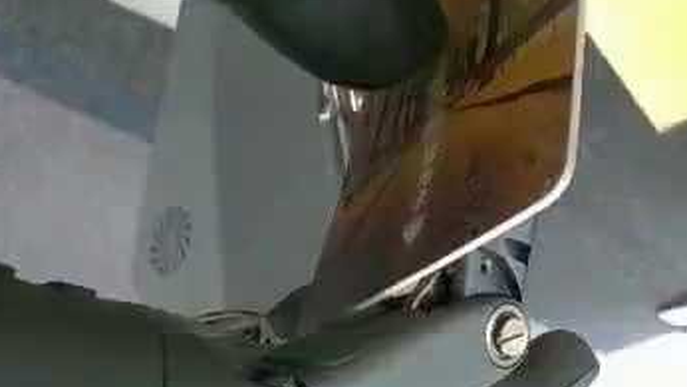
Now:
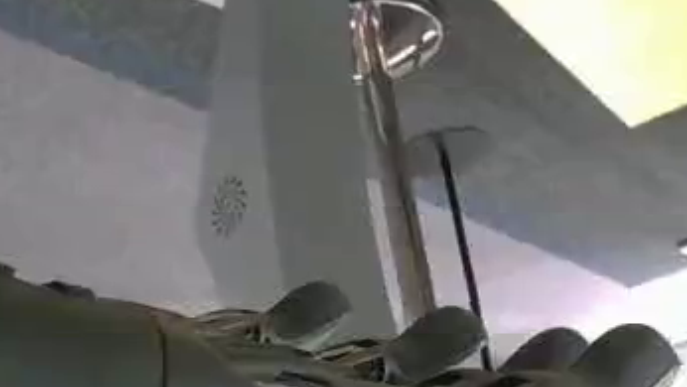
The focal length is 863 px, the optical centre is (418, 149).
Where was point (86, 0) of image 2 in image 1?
[23, 13]
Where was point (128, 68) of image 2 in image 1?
[70, 95]
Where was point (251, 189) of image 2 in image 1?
[198, 220]
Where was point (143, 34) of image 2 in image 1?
[89, 56]
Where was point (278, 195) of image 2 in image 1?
[230, 227]
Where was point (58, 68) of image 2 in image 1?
out of view
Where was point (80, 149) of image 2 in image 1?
[16, 188]
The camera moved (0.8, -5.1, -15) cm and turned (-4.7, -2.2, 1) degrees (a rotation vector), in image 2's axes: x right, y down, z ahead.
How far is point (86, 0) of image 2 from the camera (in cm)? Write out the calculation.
Same point in image 1: (23, 13)
Lens distortion: small
Corrected for the turn = (23, 13) rotated by (4.7, 2.2, -1) degrees = (54, -51)
Parallax in y = -51 - 0 = -51 px
Pixels from centre = -51 - 149 = -200 px
Depth = (focal length · move down - pixels from centre · move ahead) / parallax = (863 · (-5.1) - (-200) · (-15)) / (-51) = (-4401.3 - 3000) / (-51) = -7401.3 / (-51) = 145.1 cm
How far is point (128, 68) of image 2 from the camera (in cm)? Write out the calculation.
Same point in image 1: (70, 95)
Lens distortion: small
Corrected for the turn = (70, 95) rotated by (4.7, 2.2, -1) degrees = (104, 31)
Parallax in y = 31 - 68 = -37 px
Pixels from centre = 31 - 149 = -118 px
Depth = (focal length · move down - pixels from centre · move ahead) / parallax = (863 · (-5.1) - (-118) · (-15)) / (-37) = (-4401.3 - 1770) / (-37) = -6171.3 / (-37) = 166.8 cm
